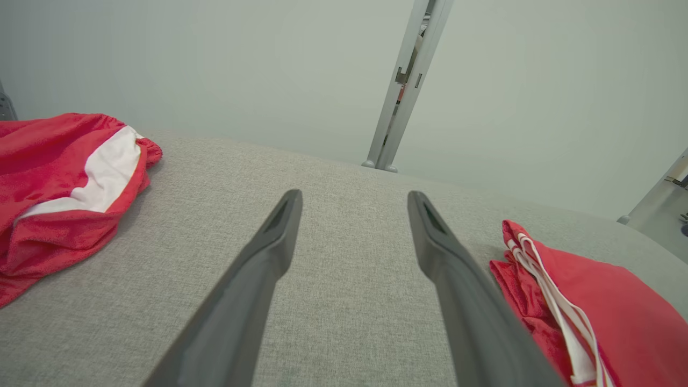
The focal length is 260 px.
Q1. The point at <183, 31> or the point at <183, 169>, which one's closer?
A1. the point at <183, 169>

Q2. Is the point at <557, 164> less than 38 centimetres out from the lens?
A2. nope

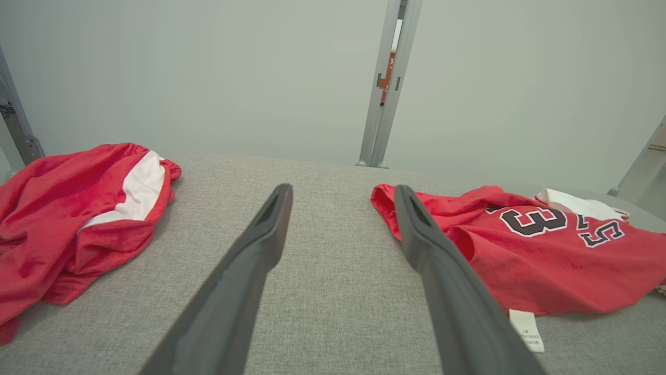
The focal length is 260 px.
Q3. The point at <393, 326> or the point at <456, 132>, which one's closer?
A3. the point at <393, 326>

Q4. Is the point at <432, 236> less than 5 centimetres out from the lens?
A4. nope

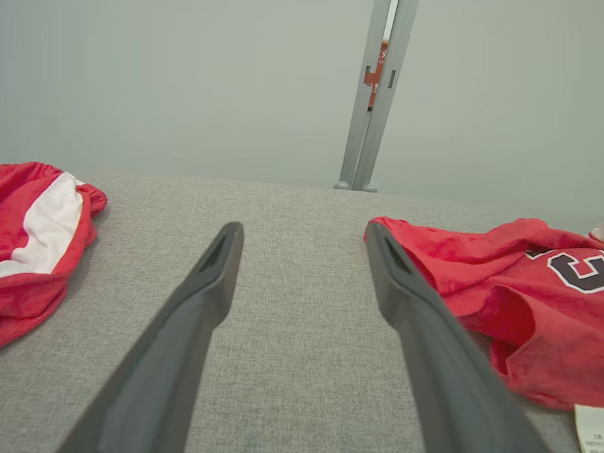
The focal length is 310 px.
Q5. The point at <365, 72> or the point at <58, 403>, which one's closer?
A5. the point at <58, 403>

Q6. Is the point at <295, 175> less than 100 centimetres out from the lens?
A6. yep

